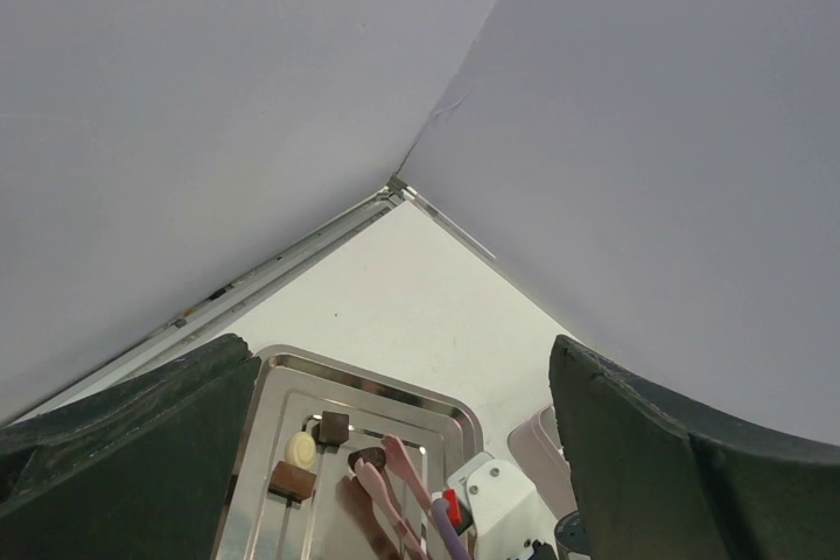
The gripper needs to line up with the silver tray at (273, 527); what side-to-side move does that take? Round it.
11 centimeters left

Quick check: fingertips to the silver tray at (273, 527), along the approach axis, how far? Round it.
2 centimeters

